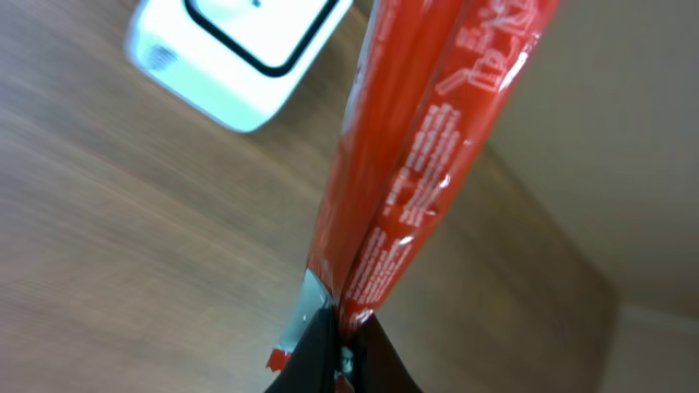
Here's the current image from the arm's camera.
(1) Is point (532, 292) in excess of 0.2 metres from the lens? Write 1 for yes and 0 for no.
Solution: 1
(2) Work out how far point (638, 120) is from the camera's viewpoint.
Solution: Approx. 0.299 metres
(3) Estimate the distance between the camera and point (352, 25).
Solution: Approx. 0.321 metres
(4) What's the length of the vector from point (551, 62) to point (662, 290)?
Solution: Approx. 0.513 metres
(5) Give the depth of point (253, 52) relative to the camera.
Solution: Approx. 0.206 metres
